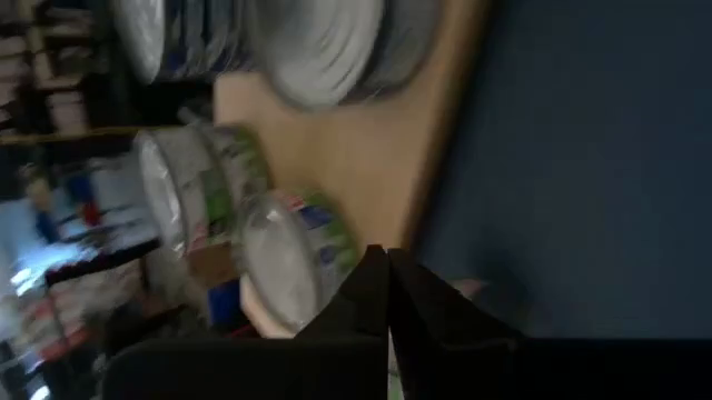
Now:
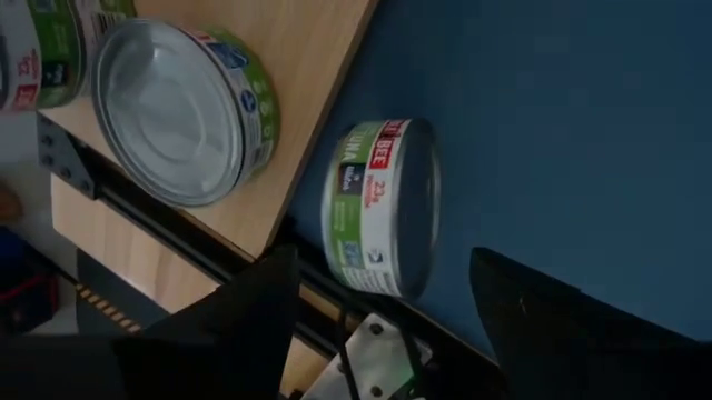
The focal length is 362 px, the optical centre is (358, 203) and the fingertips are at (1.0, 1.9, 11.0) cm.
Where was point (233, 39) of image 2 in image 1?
[320, 199]
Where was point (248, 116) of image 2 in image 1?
[324, 268]
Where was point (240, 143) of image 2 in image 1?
[315, 293]
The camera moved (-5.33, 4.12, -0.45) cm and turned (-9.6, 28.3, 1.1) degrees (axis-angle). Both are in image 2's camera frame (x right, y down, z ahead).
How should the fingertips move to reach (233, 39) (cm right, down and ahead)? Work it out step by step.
Match in image 1: (320, 199)
Lens distortion: small
Corrected for the turn = (320, 199) rotated by (9.6, -28.3, -1.1) degrees = (107, 132)
Shift in x = 107 - 233 = -126 px
Pixels from centre = 107 - 358 = -251 px
Depth = (focal length * move right - pixels from centre * move ahead) / shift = (362 * (-5.33) - (-251) * (-0.45)) / (-126) = (-1929.46 - 112.95) / (-126) = -2042.41 / (-126) = 16.2 cm
Right of the camera = (x - centre x) * depth / focal length = (233 - 358) * 16.2 / 362 = -5.6 cm
Down from the camera = (y - centre y) * depth / focal length = (39 - 203) * 16.2 / 362 = -7.3 cm
Offset = (right, down, depth) - fingertips = (-5.6, -7.3, 16.2) - (1.0, 1.9, 11.0) = (-6.6, -9.2, 5.2) cm
Would the fingertips close on that exact spot? no
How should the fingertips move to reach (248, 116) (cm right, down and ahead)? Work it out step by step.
Match in image 1: (324, 268)
Lens distortion: small
Corrected for the turn = (324, 268) rotated by (9.6, -28.3, -1.1) degrees = (120, 215)
Shift in x = 120 - 248 = -128 px
Pixels from centre = 120 - 358 = -238 px
Depth = (focal length * move right - pixels from centre * move ahead) / shift = (362 * (-5.33) - (-238) * (-0.45)) / (-128) = (-1929.46 - 107.1) / (-128) = -2036.56 / (-128) = 15.9 cm
Right of the camera = (x - centre x) * depth / focal length = (248 - 358) * 15.9 / 362 = -4.8 cm
Down from the camera = (y - centre y) * depth / focal length = (116 - 203) * 15.9 / 362 = -3.8 cm
Offset = (right, down, depth) - fingertips = (-4.8, -3.8, 15.9) - (1.0, 1.9, 11.0) = (-5.8, -5.7, 4.9) cm
Would the fingertips close on that exact spot? no
